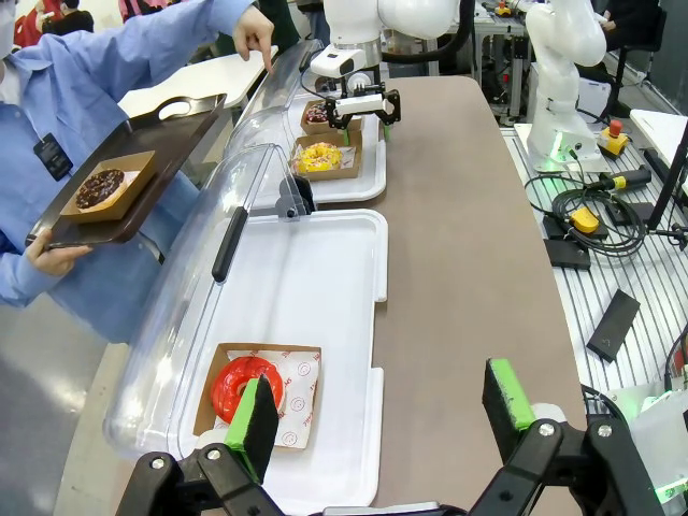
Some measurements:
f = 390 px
Q: Give me the range from the camera to the point at (x=628, y=143). Tell me briefly.
A: About 1.112 m.
Q: Based on this photo, what's the distance between the point at (x=37, y=90) and the point at (x=606, y=403)? Tell me briefly.
A: The distance is about 1.087 m.
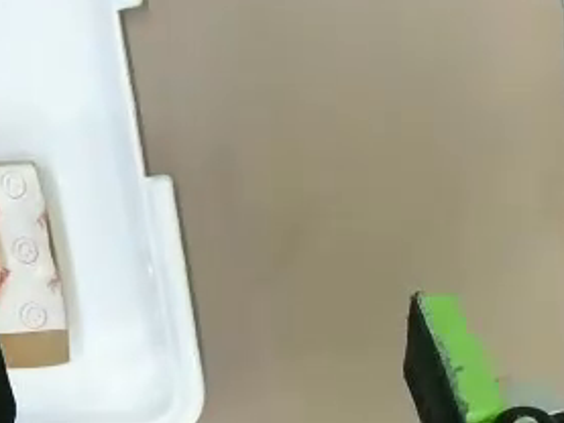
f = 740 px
Q: Give me the range from the camera to the point at (x=143, y=72). Tell me briefly.
A: About 0.416 m.
Q: Based on this photo, what's the distance between the point at (x=143, y=72) and the point at (x=562, y=31)? Tell me briefly.
A: The distance is about 0.274 m.
